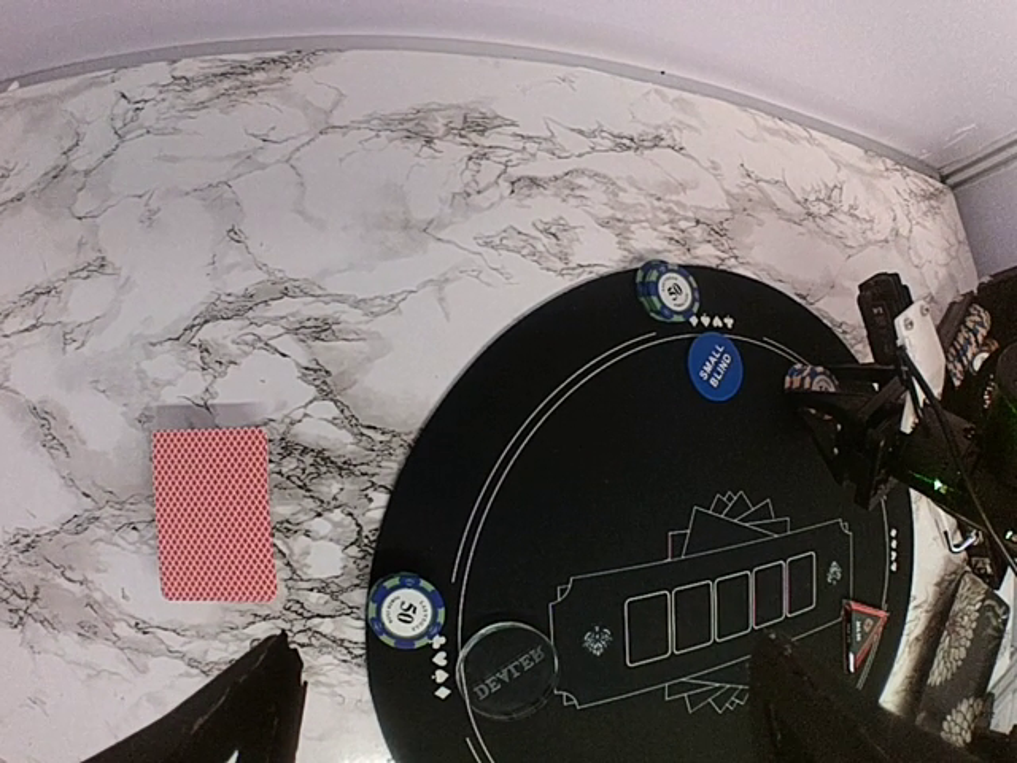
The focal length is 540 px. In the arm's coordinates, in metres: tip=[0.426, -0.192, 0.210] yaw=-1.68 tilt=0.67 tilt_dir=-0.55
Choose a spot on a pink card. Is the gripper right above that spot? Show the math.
Pink card: pixel (210, 472)
Going straight down, the gripper lands at: (408, 549)
Gap right in the image ~ -0.106 m
Gap up in the image ~ 0.039 m
Image right, in the arm's axes = (cos(yaw), sin(yaw)) = (cos(-1.68), sin(-1.68)) = (-0.109, -0.994)
Image up, in the arm's axes = (-sin(yaw), cos(yaw)) = (0.994, -0.109)
Move = gap right * image right + gap up * image up = -0.106 * (-0.109, -0.994) + 0.039 * (0.994, -0.109) = (0.050, 0.101) m
Target = tip + move = (0.426, -0.192) + (0.050, 0.101) = (0.476, -0.091) m
Distance to move = sqrt(0.050**2 + 0.101**2) = 0.113 m
Lined up (within 0.02 m)? 0.113 >= 0.02, so no
